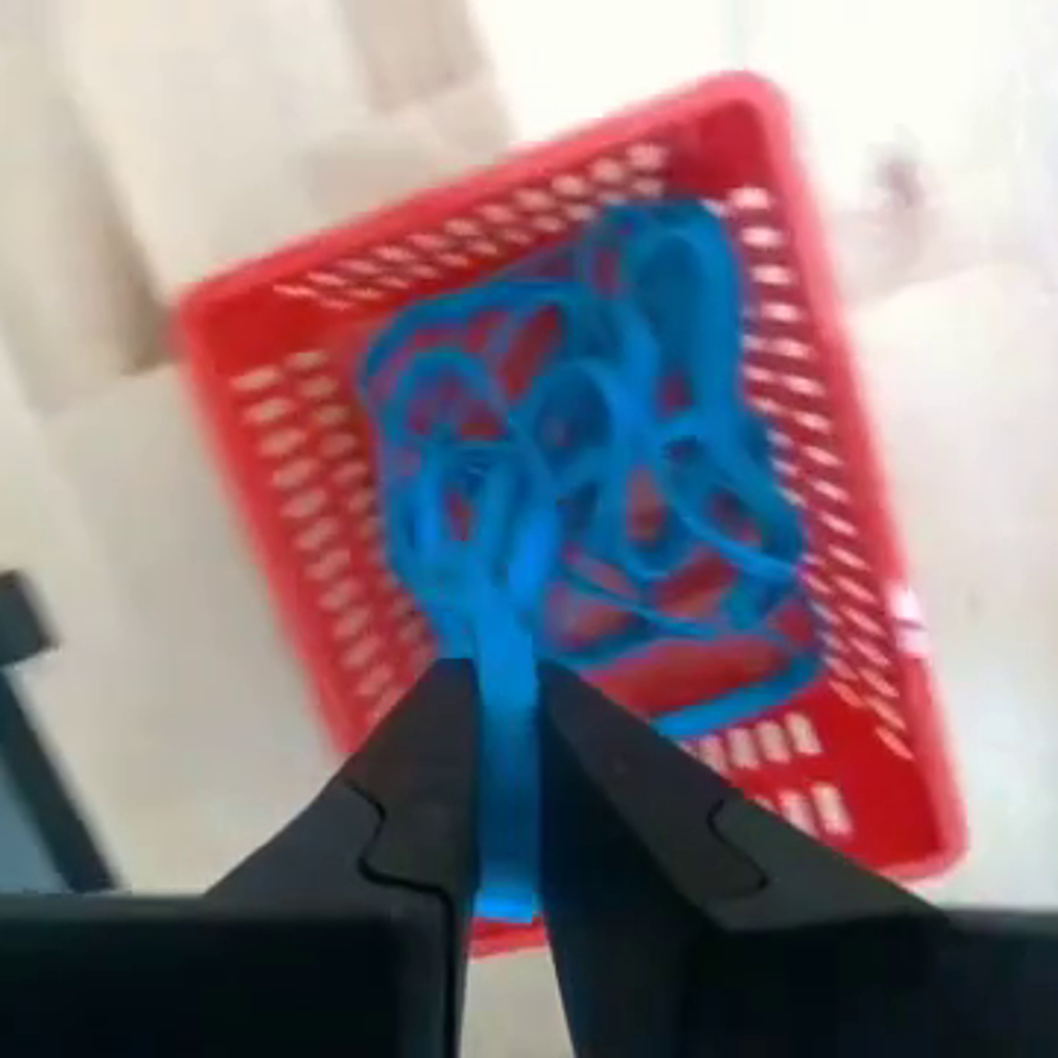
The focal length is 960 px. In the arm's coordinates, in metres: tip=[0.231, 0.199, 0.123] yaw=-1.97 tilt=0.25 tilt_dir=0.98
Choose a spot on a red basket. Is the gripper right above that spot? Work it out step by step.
Red basket: at (577, 471)
Going straight down, the gripper lands at: (585, 479)
Gap right in the image: about -0.002 m
Gap up in the image: about 0.001 m
Image right, in the arm's axes = (cos(yaw), sin(yaw)) = (cos(-1.97), sin(-1.97)) = (-0.389, -0.921)
Image up, in the arm's axes = (-sin(yaw), cos(yaw)) = (0.921, -0.389)
Move = gap right * image right + gap up * image up = -0.002 * (-0.389, -0.921) + 0.001 * (0.921, -0.389) = (0.002, 0.001) m
Goal = tip + move = (0.231, 0.199) + (0.002, 0.001) = (0.233, 0.200) m
Length of the move = sqrt(0.002^2 + 0.001^2) = 0.002 m
Lined up (within 0.02 m)? 0.002 < 0.02, so yes
